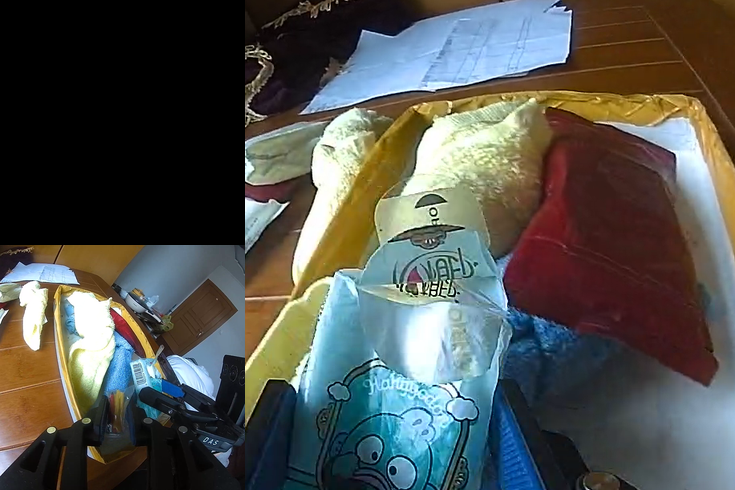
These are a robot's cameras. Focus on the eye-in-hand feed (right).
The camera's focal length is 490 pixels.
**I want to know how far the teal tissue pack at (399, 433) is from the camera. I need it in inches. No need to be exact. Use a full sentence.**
The teal tissue pack at (399, 433) sits 4 in from the camera.

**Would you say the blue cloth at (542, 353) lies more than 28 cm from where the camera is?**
No

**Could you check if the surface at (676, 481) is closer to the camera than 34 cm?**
Yes

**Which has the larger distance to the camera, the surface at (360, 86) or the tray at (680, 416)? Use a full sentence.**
Of the surface at (360, 86) and the tray at (680, 416), the one sitting further away is the surface at (360, 86).

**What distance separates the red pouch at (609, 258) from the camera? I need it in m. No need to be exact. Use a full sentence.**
Along the camera's viewing axis, the red pouch at (609, 258) is 0.17 m out.

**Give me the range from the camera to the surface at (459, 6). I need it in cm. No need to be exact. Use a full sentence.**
From where the picture was taken, the surface at (459, 6) is about 68 cm away.

